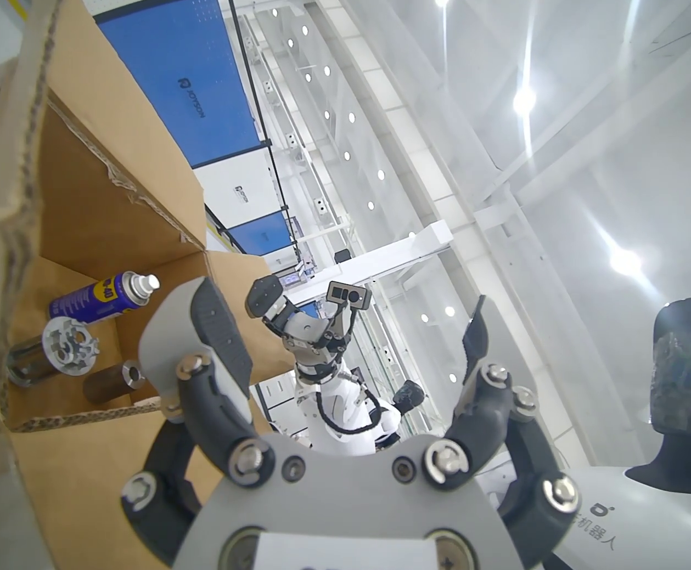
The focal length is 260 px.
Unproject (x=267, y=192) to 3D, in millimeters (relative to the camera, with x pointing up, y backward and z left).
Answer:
(1262, -3547, 1063)

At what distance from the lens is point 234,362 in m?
0.10

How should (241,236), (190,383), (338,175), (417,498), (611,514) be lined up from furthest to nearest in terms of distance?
(338,175) > (241,236) > (611,514) > (190,383) > (417,498)

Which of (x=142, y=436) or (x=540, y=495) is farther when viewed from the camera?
(x=142, y=436)

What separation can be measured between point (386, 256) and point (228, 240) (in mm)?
2677

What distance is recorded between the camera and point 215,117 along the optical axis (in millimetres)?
2321

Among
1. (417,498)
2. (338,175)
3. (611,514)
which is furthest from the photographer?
(338,175)

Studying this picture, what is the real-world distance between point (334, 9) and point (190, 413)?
7.12 meters

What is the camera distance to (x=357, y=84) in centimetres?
499.8

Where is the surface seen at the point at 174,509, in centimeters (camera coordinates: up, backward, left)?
(-5.7, -6.3, 4.4)

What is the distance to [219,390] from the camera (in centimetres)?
7.7

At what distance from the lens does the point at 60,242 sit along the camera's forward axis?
0.29 metres

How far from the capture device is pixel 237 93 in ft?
7.09

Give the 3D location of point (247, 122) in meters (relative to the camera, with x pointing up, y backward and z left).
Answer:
(1.555, -2.461, 0.942)

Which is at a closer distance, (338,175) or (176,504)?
(176,504)

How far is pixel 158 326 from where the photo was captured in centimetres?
8.3

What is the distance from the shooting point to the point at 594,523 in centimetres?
24.0

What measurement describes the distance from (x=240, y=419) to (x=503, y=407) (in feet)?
0.23

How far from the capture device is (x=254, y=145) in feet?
8.98

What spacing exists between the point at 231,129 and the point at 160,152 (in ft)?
8.78

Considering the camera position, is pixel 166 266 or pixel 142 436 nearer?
pixel 142 436

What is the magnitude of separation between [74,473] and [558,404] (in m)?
5.65

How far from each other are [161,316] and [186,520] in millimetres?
58
